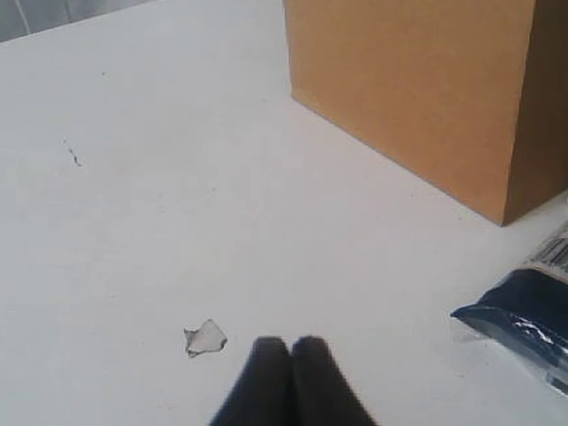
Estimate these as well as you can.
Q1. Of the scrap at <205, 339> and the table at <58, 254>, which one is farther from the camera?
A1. Looks like the table.

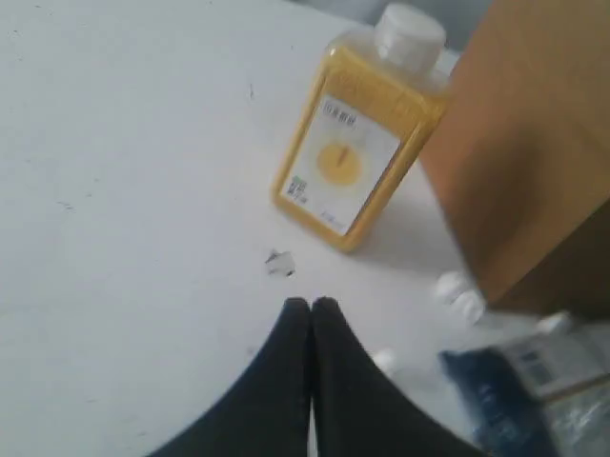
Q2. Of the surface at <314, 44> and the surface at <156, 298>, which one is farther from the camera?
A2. Looks like the surface at <314, 44>.

